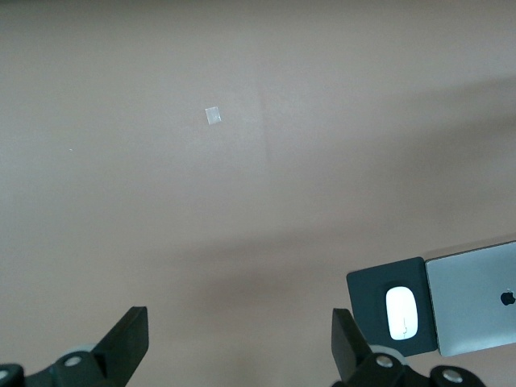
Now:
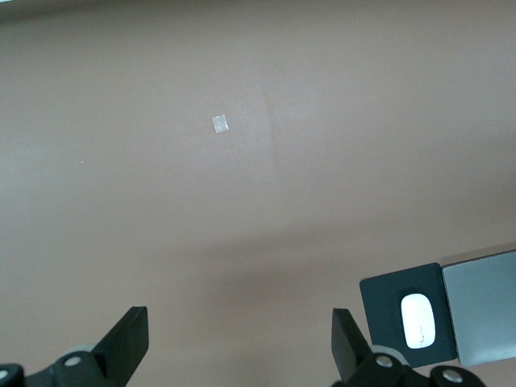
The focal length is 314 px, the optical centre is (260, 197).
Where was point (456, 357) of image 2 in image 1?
[437, 348]
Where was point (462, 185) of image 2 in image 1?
[446, 182]
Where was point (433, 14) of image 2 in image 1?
[422, 17]
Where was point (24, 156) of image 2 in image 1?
[10, 142]
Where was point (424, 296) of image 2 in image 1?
[408, 289]
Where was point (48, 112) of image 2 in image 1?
[37, 98]
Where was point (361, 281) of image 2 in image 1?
[348, 274]
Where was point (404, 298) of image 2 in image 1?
[389, 291]
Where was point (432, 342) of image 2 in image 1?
[414, 333]
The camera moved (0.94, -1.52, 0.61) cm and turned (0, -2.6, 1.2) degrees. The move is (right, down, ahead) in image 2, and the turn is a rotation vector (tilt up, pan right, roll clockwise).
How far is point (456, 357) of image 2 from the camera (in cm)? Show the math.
Same point in image 1: (437, 348)
Lens distortion: small
Corrected for the turn = (437, 348) rotated by (0, 2.6, -1.2) degrees = (460, 348)
Disparity in y = 348 - 357 = -9 px, too small to triangulate
Depth ≈ 62.3 cm
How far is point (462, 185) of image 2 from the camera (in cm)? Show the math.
Same point in image 1: (446, 182)
Lens distortion: small
Corrected for the turn = (446, 182) rotated by (0, 2.6, -1.2) degrees = (465, 177)
Disparity in y = 177 - 185 = -8 px, too small to triangulate
Depth ≈ 59.3 cm
